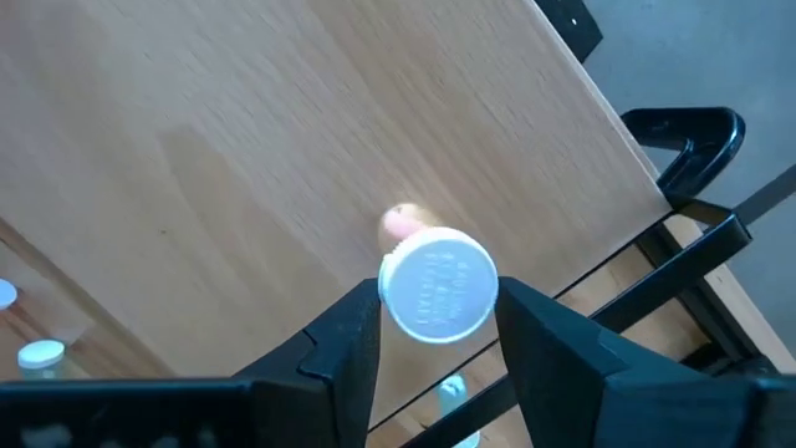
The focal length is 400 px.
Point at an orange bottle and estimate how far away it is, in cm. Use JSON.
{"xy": [434, 285], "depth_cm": 9.5}
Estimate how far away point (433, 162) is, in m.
0.147
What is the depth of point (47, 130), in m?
0.143
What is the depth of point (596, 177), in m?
0.147
